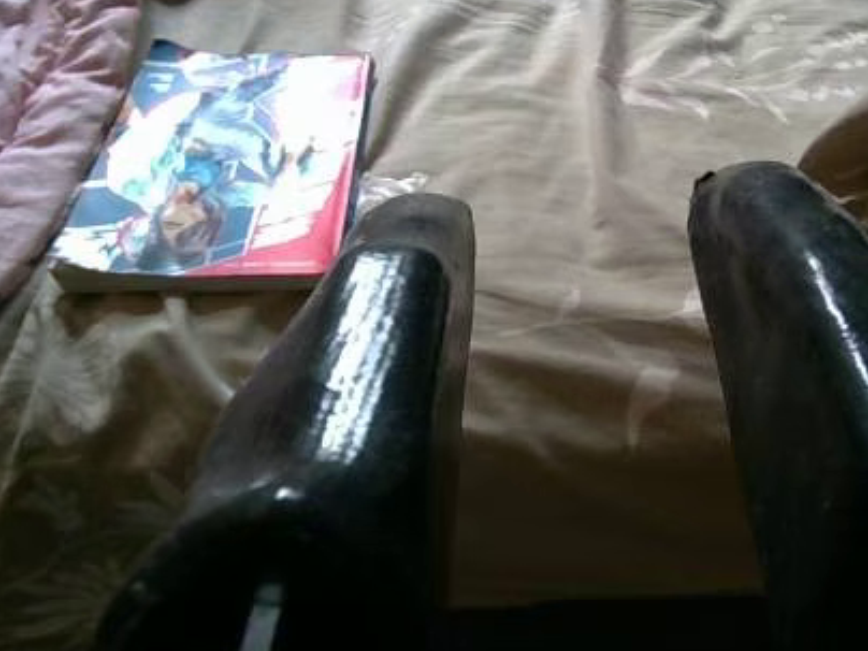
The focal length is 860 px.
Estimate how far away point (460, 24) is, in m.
0.674
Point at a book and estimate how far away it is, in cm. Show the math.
Pixel: (215, 190)
Edge pixels: (92, 164), (356, 182)
Size in pixels = sqrt((356 - 92)^2 + (182 - 164)^2) = 265 px
Real size: about 15.7 cm
Depth = focal length * real size / size in pixels = 860 * 15.7 / 265 = 51.0 cm
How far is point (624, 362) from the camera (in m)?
0.474
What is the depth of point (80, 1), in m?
0.601
